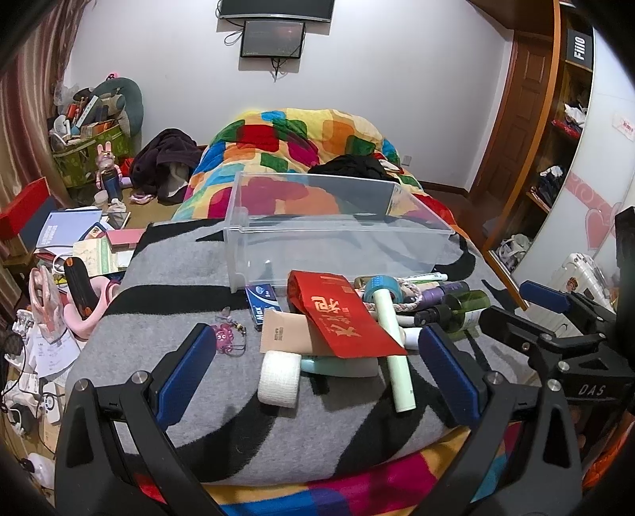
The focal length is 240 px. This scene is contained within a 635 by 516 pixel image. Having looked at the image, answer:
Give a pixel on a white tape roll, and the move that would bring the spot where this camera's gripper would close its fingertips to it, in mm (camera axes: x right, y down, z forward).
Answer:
[280,379], offset (-24, 43, 9)

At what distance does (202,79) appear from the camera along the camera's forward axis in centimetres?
120.3

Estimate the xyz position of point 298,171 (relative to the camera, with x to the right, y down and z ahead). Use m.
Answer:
(-0.069, -0.295, 0.815)

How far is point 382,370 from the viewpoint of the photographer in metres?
0.18

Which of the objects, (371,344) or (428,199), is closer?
(371,344)

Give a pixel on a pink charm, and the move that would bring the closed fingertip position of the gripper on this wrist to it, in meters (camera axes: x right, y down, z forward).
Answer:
(226, 337), offset (-0.077, 0.035, 0.059)

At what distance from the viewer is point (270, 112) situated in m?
0.86

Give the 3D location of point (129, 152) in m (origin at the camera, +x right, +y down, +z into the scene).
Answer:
(-1.359, -0.748, 1.249)

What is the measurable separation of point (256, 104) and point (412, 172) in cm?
149.5

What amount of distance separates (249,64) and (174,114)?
2.082ft

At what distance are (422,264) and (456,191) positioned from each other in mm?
2519

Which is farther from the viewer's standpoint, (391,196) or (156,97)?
(156,97)

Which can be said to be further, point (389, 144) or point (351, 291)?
point (389, 144)

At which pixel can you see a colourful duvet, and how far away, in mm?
(294, 147), 831 mm

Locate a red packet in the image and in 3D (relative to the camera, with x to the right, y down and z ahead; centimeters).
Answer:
(341, 318), at (1.8, 4.6, 17.7)

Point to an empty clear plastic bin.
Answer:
[337, 234]

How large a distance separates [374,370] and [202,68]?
1.86 m

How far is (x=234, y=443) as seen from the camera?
0.12 metres

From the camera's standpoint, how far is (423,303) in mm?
236

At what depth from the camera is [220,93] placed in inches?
51.87

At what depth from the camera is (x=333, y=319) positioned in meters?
0.17

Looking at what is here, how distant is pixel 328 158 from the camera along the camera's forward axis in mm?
913

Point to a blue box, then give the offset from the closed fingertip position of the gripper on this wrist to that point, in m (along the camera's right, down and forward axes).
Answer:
(260, 300), offset (-0.054, 0.007, 0.092)
